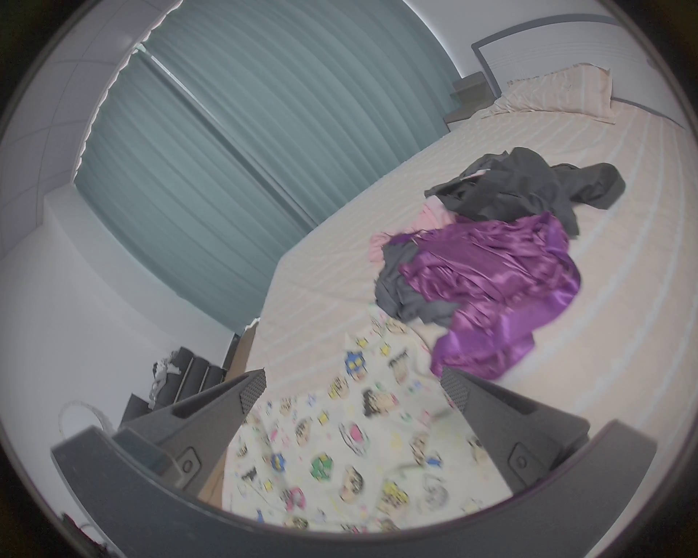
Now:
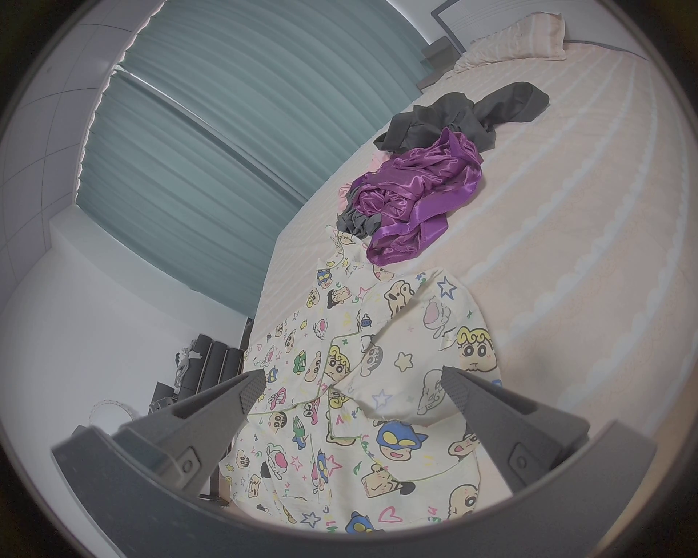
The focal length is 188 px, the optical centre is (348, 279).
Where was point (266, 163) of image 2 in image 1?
[278, 178]
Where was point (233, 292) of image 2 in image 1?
[222, 306]
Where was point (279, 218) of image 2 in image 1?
[282, 238]
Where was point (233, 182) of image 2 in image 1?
[239, 192]
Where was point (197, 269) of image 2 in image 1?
[188, 276]
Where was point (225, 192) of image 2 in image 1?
[229, 201]
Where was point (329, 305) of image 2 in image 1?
[367, 411]
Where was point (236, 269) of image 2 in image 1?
[229, 283]
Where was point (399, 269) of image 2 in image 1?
hidden
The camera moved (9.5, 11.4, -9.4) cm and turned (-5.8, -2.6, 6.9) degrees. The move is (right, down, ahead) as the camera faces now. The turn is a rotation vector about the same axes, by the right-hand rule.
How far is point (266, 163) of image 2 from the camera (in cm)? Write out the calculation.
Same point in image 1: (278, 178)
Lens distortion: too large to triangulate
Estimated depth ≈ 125.6 cm
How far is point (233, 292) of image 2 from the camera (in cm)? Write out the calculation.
Same point in image 1: (222, 306)
Lens distortion: too large to triangulate
Estimated depth ≈ 197.8 cm
